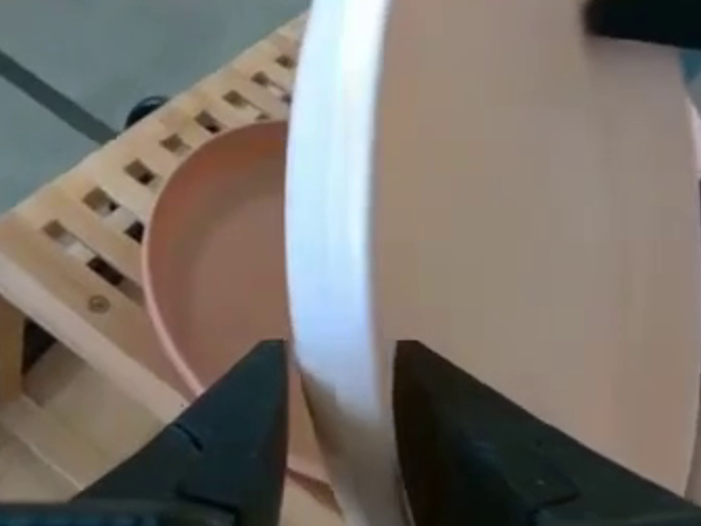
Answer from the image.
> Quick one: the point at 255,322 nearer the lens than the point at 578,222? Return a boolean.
False
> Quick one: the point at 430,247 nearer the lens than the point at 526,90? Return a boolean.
True
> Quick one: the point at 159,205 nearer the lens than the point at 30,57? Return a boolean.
True
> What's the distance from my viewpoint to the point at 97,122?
Around 167.2 cm
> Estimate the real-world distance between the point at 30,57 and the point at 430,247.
Around 187.9 cm
